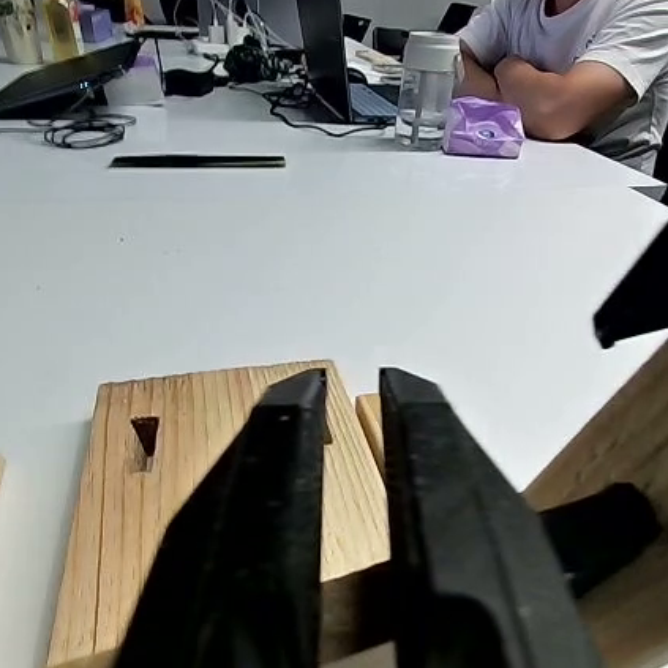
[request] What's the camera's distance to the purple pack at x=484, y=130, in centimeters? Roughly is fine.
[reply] Roughly 75 centimeters from the viewpoint.
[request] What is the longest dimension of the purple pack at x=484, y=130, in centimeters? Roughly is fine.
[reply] Roughly 12 centimeters at its longest.
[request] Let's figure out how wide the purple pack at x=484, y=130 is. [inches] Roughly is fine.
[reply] Somewhere near 3 inches.
